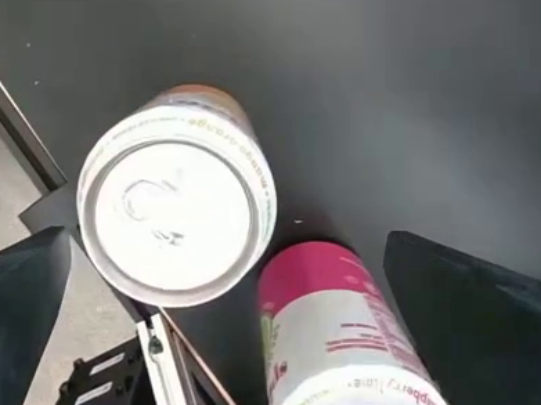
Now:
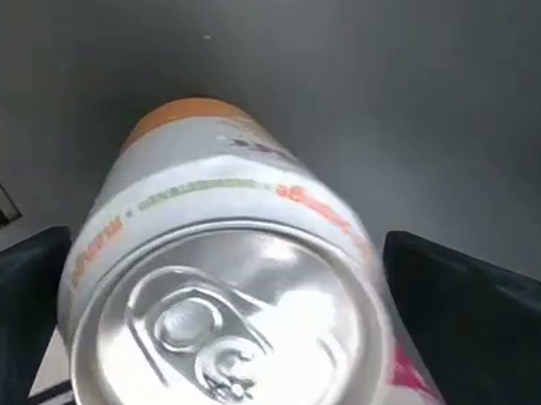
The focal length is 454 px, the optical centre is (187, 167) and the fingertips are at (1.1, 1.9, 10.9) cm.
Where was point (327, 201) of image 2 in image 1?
[231, 134]
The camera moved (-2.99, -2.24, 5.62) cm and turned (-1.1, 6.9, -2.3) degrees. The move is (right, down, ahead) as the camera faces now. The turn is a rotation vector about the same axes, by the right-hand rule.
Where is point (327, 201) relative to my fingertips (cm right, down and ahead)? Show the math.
Same point in image 1: (231, 134)
Lens distortion: small
Without the rotation = (231, 134) rotated by (1.1, -6.9, 2.3) degrees = (178, 126)
Shift in x = 178 - 327 = -149 px
Pixels from centre = 178 - 187 = -9 px
Depth = (focal length * move right - pixels from centre * move ahead) / shift = (454 * (-2.99) - (-9) * 5.62) / (-149) = (-1357.46 - (-50.58)) / (-149) = -1306.88 / (-149) = 8.8 cm
Right of the camera = (x - centre x) * depth / focal length = (327 - 187) * 8.8 / 454 = 2.7 cm
Down from the camera = (y - centre y) * depth / focal length = (201 - 167) * 8.8 / 454 = 0.7 cm
Offset = (right, down, depth) - fingertips = (2.7, 0.7, 8.8) - (1.1, 1.9, 10.9) = (1.6, -1.2, -2.1) cm
If I closed now, would that point be between the fingertips? no
